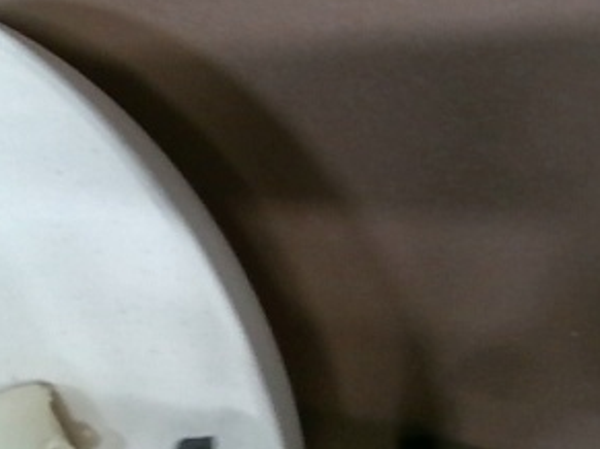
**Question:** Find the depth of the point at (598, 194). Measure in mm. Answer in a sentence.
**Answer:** From the lens, the point at (598, 194) is about 124 millimeters away.

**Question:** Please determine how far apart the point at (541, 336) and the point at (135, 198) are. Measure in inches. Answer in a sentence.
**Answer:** The distance of the point at (541, 336) from the point at (135, 198) is about 3.4 inches.

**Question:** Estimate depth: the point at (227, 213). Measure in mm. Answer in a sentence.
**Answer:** Along the camera's viewing axis, the point at (227, 213) is 166 millimeters out.

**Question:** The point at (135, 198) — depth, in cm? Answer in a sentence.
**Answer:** Measured from the camera, the point at (135, 198) is 17.0 centimeters away.

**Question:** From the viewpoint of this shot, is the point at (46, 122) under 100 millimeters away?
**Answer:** No

